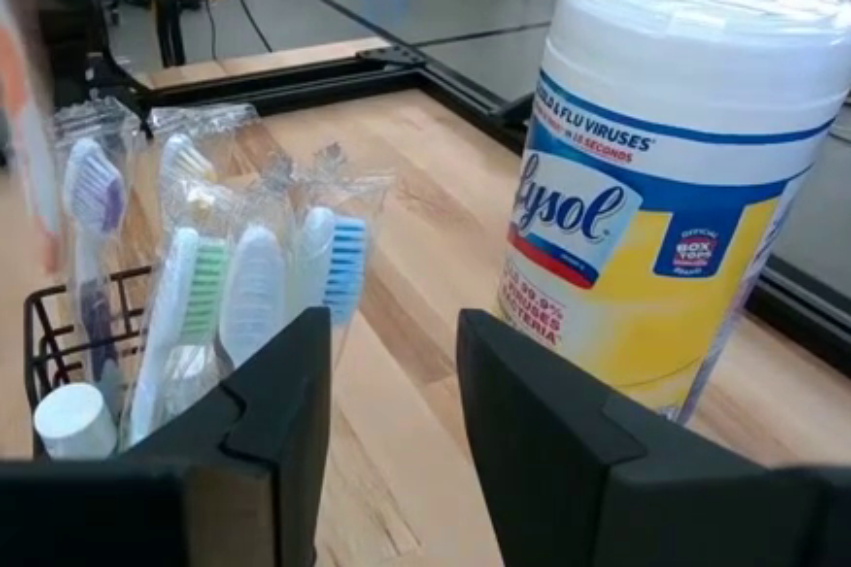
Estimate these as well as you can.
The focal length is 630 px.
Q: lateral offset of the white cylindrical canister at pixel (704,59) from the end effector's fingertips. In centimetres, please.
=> right: 10.8 cm
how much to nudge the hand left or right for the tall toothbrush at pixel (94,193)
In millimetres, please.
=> left: 82 mm
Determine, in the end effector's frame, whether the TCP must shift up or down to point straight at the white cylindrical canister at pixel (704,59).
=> up
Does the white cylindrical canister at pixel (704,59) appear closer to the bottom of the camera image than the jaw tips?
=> no
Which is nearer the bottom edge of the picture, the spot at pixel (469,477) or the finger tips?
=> the spot at pixel (469,477)
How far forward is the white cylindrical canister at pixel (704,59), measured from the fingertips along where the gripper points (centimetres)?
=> roughly 11.1 cm
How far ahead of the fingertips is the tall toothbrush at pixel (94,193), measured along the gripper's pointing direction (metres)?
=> roughly 0.083 m
